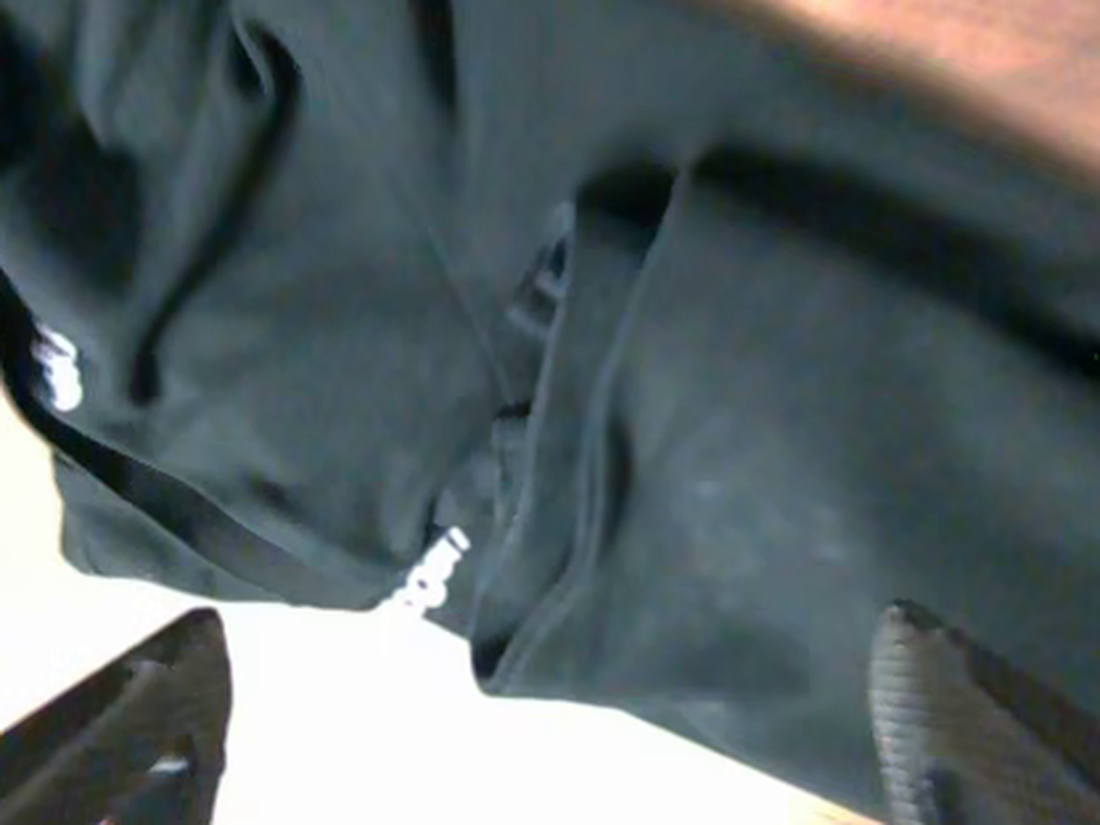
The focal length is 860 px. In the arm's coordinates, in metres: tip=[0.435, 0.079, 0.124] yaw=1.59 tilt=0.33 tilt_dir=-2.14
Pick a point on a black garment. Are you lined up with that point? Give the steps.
Black garment: pixel (498, 263)
Going straight down, the gripper lands at: (667, 430)
Gap right in the picture: about -0.041 m
Gap up in the picture: about 0.031 m
Picture right, in the arm's axes = (cos(yaw), sin(yaw)) = (cos(1.59), sin(1.59)) = (-0.019, 1.000)
Picture up, in the arm's axes = (-sin(yaw), cos(yaw)) = (-1.000, -0.019)
Move = gap right * picture right + gap up * picture up = -0.041 * (-0.019, 1.000) + 0.031 * (-1.000, -0.019) = (-0.030, -0.042) m
Goal = tip + move = (0.435, 0.079) + (-0.030, -0.042) = (0.405, 0.037) m
Distance to move = sqrt((-0.030)^2 + (-0.042)^2) = 0.052 m
Lined up (within 0.02 m)? 0.052 >= 0.02, so no
